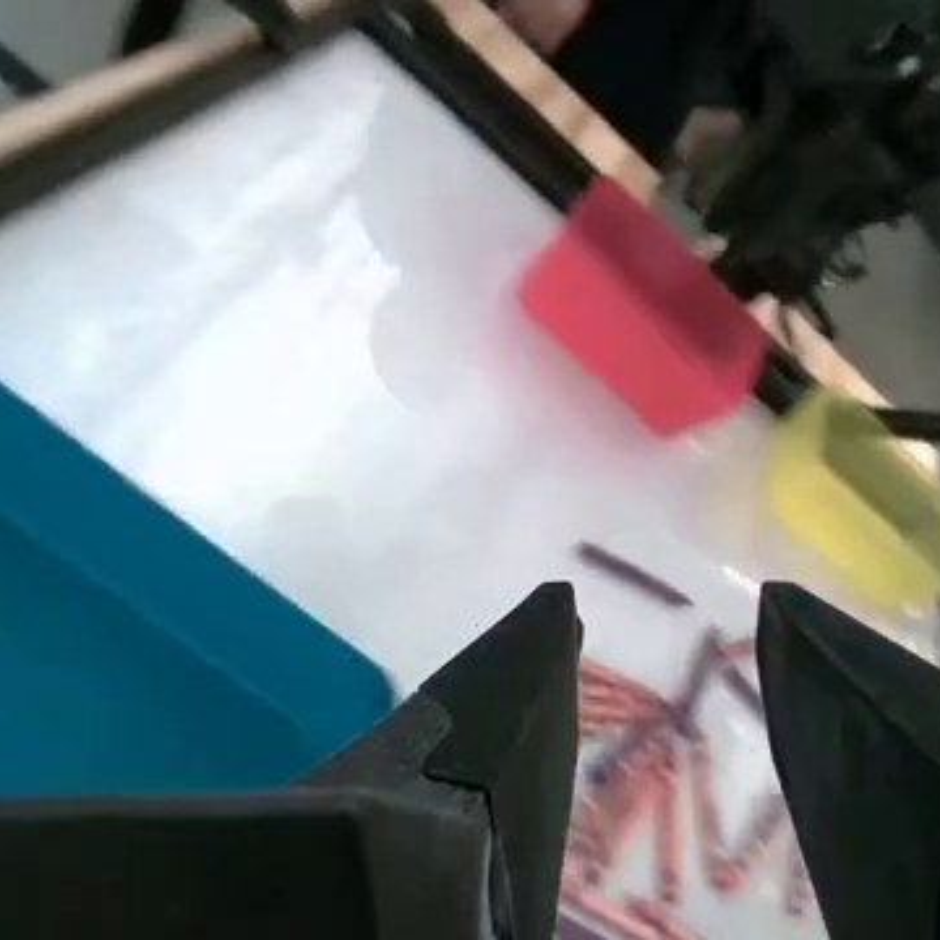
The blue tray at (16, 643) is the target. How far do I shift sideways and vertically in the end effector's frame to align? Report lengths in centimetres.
23.9 cm to the left; 12.0 cm down
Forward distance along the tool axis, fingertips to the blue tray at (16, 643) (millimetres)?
around 195 mm
